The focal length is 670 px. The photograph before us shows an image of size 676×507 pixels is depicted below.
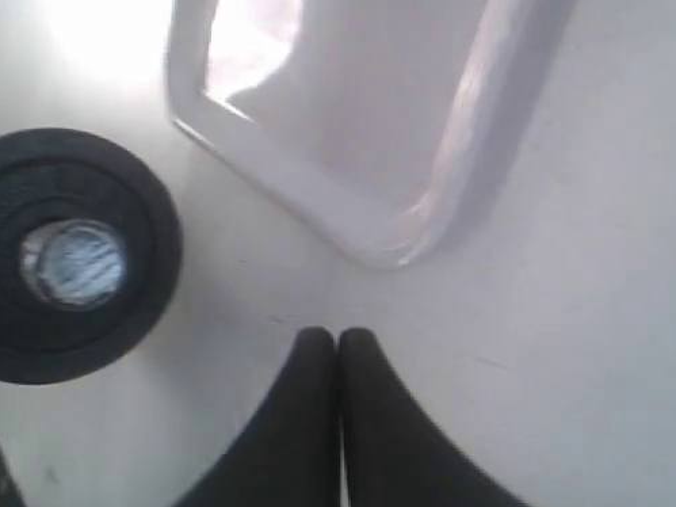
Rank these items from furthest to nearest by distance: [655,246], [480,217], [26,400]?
[26,400], [480,217], [655,246]

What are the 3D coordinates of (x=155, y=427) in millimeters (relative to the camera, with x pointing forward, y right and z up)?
(330, -90, -85)

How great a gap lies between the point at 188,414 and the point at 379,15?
0.633 feet

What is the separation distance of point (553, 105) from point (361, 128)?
0.226 ft

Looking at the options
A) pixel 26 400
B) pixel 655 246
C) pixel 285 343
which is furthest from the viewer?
pixel 26 400

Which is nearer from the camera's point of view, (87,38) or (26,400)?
(87,38)

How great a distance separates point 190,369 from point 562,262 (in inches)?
7.52

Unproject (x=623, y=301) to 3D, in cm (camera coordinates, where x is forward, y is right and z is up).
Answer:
(15.8, 6.6, -1.1)

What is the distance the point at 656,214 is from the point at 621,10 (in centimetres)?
4.9

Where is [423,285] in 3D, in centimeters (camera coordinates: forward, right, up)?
(20.2, 2.6, -1.0)

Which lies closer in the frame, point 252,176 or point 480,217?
point 480,217

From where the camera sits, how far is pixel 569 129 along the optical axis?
6.59 inches

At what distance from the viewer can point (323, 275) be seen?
235 mm

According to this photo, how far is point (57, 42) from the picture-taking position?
0.437 meters

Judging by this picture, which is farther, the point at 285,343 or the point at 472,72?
the point at 285,343

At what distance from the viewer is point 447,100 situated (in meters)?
0.194

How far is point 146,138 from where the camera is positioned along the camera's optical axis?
340mm

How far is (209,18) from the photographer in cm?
29.4

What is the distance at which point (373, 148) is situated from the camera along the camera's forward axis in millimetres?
217

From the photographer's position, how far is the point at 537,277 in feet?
0.571

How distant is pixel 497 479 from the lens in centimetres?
18.3

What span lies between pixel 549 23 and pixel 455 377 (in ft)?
0.324

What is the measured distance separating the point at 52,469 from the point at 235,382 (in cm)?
23.2
